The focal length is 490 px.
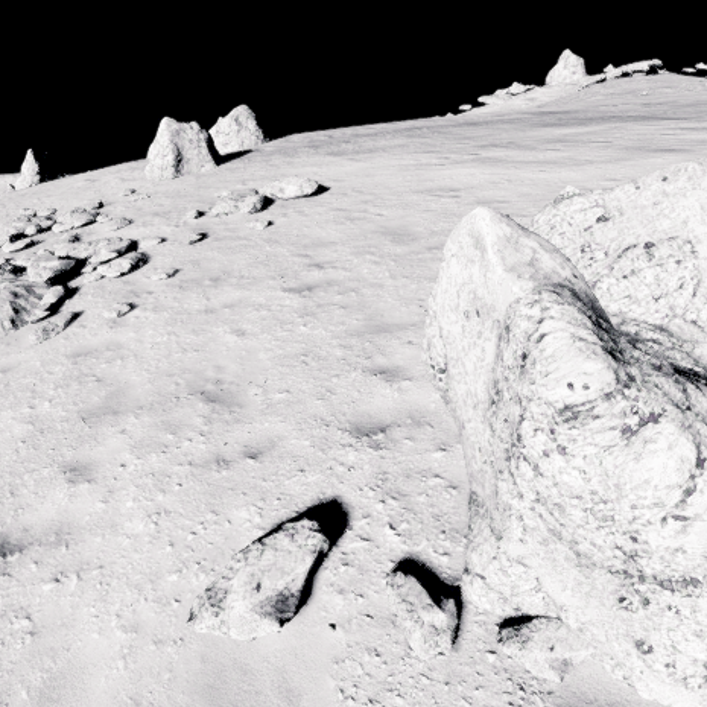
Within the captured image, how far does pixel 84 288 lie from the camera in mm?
11128

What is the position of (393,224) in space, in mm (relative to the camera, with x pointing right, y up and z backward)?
(834, 2915, -11558)

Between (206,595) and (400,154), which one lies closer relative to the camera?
(206,595)

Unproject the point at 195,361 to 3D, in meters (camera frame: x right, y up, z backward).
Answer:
(-2.56, -0.13, -7.59)

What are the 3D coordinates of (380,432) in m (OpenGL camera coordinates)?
(0.29, -0.93, -5.66)

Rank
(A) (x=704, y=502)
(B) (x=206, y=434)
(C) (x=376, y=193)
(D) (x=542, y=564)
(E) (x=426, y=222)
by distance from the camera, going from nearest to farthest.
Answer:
1. (A) (x=704, y=502)
2. (D) (x=542, y=564)
3. (B) (x=206, y=434)
4. (E) (x=426, y=222)
5. (C) (x=376, y=193)

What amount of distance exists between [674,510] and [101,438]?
20.4 ft

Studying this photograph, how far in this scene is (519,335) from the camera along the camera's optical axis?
329 centimetres

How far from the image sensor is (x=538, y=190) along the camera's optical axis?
1223 centimetres

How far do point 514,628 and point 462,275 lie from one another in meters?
2.67

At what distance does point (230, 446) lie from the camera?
577cm

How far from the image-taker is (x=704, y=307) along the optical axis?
560cm

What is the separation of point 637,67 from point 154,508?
49.8m

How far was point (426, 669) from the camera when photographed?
351 centimetres

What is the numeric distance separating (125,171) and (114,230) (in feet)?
48.8

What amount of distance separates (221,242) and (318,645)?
10.6 meters

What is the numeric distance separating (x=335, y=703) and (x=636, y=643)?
2069mm

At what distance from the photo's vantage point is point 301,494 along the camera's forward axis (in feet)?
16.5

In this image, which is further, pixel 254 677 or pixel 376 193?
pixel 376 193

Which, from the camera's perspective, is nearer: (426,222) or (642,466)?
(642,466)

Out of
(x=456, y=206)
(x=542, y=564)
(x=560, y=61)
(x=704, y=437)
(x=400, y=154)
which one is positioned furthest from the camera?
(x=560, y=61)

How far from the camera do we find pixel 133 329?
8.88 metres

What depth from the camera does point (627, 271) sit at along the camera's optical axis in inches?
226
